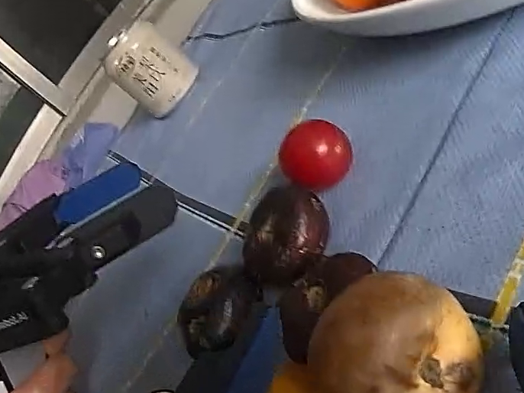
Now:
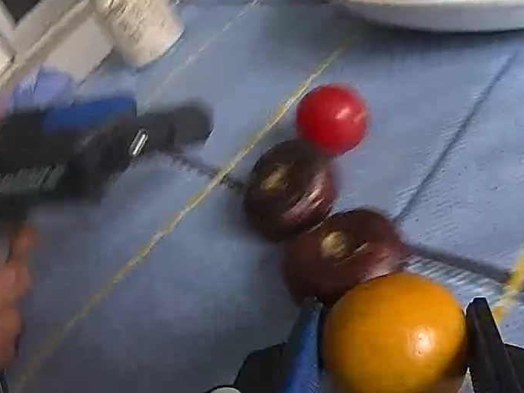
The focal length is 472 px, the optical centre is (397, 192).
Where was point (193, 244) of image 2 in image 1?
hidden
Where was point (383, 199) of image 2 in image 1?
[371, 235]
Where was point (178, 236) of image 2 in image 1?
hidden
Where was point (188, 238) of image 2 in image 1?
hidden
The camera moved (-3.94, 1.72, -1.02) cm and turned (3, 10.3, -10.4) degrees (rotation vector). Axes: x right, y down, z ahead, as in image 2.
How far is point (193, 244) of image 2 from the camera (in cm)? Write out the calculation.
In image 1: hidden, so can't triangulate
Depth ≈ 20.4 cm
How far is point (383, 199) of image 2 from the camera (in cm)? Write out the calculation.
In image 1: (371, 235)
Lens distortion: small
Without the rotation = (371, 235) rotated by (-3, -10.3, 10.4) degrees = (274, 248)
Disparity in x = 274 - 383 = -109 px
Pixels from centre = 274 - 397 = -123 px
Depth = (focal length * move right - pixels from centre * move ahead) / disparity = (472 * (-3.94) - (-123) * (-1.02)) / (-109) = (-1859.68 - 125.46) / (-109) = -1985.14 / (-109) = 18.2 cm
